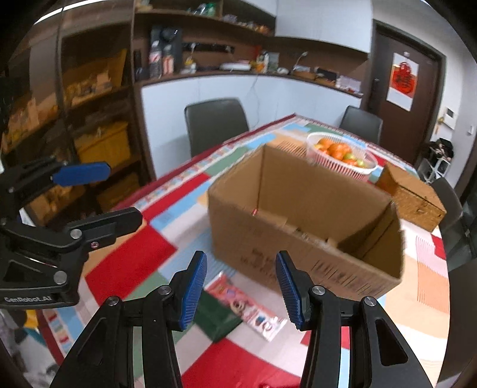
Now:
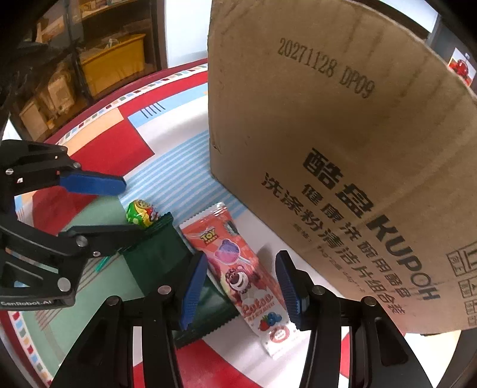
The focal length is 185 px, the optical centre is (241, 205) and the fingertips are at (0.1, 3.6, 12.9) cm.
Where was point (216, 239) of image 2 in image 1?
[224, 289]
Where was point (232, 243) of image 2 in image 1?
[232, 289]
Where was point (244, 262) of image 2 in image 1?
[240, 296]
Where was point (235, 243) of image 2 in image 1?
[233, 289]
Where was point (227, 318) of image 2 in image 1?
[237, 324]
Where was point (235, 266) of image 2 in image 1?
[236, 299]
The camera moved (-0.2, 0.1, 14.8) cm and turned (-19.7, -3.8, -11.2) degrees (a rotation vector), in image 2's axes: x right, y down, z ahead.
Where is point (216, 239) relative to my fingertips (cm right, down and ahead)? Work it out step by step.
In image 1: (224, 289)
Lens distortion: too large to triangulate
Depth ≈ 13.1 cm
Right of the camera = (x - centre x) * depth / focal length = (216 - 241) * 13.1 / 185 = -1.8 cm
Down from the camera = (y - centre y) * depth / focal length = (239 - 205) * 13.1 / 185 = 2.4 cm
From the fingertips = (right, down, depth) - fingertips = (-1.8, 2.4, 13.1) - (0.1, 3.6, 12.9) = (-1.9, -1.2, 0.2) cm
Between the fingers? maybe
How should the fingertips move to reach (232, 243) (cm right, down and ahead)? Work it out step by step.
In image 1: (232, 289)
Lens distortion: too large to triangulate
Depth ≈ 13.0 cm
Right of the camera = (x - centre x) * depth / focal length = (232 - 241) * 13.0 / 185 = -0.6 cm
Down from the camera = (y - centre y) * depth / focal length = (243 - 205) * 13.0 / 185 = 2.7 cm
From the fingertips = (right, down, depth) - fingertips = (-0.6, 2.7, 13.0) - (0.1, 3.6, 12.9) = (-0.7, -0.9, 0.1) cm
Between the fingers? yes
